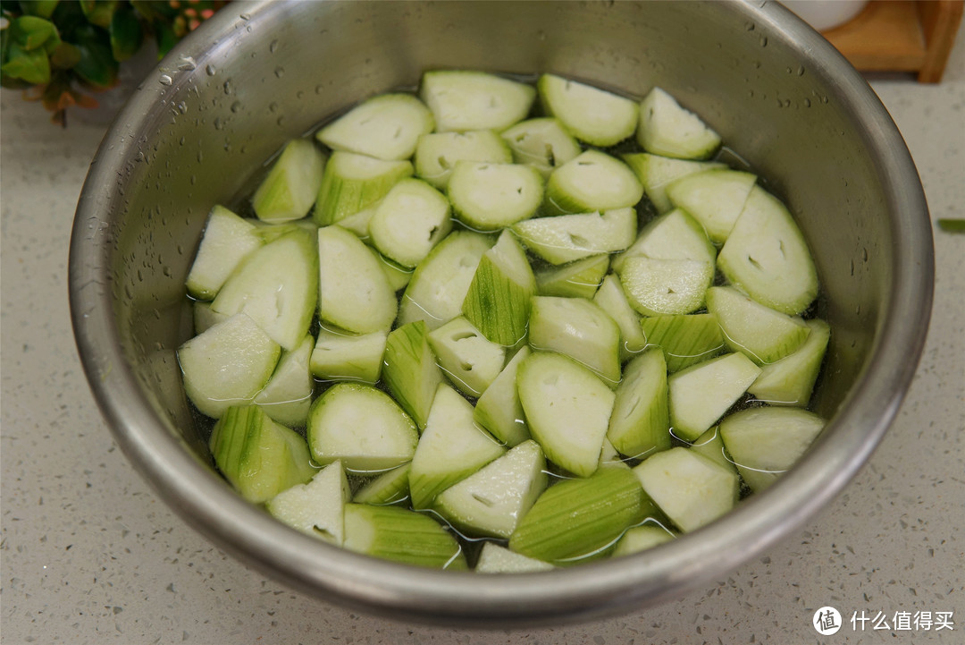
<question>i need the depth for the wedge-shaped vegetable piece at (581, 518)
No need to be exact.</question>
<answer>About 0.34 meters.</answer>
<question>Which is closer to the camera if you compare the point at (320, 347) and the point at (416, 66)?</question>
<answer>The point at (320, 347).</answer>
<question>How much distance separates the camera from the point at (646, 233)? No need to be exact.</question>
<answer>About 0.42 meters.</answer>
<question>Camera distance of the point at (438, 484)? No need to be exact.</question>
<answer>About 0.35 meters.</answer>
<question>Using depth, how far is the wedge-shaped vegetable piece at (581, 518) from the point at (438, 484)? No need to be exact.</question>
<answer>About 0.05 meters.</answer>
